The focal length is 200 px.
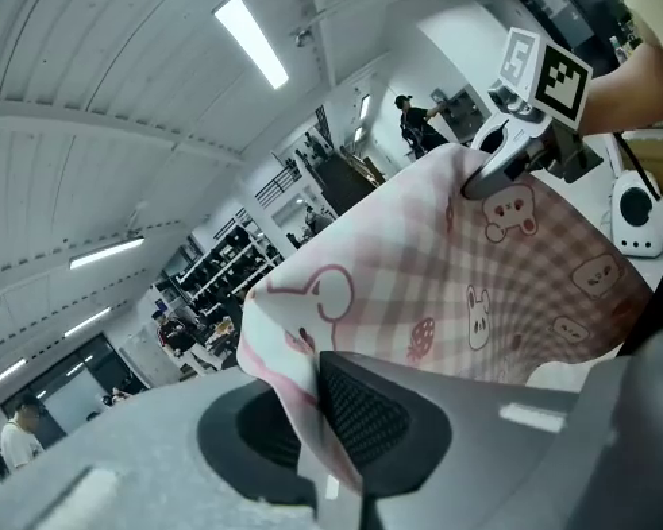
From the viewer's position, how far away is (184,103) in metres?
1.323

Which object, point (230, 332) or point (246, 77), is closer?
point (246, 77)

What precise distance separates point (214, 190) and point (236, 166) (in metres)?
0.642

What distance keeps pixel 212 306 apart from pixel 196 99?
3396mm

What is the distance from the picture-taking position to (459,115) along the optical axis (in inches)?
89.43

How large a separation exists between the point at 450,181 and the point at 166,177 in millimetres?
3169

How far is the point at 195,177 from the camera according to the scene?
2.618 meters

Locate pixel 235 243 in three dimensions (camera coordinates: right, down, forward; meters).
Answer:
(-1.554, -0.346, 3.070)

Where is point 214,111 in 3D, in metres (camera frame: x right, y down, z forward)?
(-1.303, -1.753, 1.723)

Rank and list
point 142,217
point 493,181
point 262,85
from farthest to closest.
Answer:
1. point 142,217
2. point 262,85
3. point 493,181

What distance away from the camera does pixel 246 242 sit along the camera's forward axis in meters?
3.076

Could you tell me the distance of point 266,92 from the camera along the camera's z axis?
2025 mm

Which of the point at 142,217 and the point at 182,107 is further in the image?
the point at 142,217

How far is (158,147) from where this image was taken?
154.4 cm

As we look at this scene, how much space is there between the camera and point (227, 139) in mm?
2383

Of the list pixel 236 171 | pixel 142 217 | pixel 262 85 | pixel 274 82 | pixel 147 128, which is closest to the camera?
pixel 147 128

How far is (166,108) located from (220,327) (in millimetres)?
2928

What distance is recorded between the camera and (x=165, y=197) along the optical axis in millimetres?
2409

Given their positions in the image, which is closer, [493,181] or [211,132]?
[493,181]

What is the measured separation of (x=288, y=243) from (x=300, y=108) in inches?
90.97

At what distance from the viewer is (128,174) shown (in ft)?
4.869

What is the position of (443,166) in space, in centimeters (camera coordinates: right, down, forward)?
(13.6, -11.6, 21.4)

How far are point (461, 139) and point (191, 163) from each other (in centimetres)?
407.2
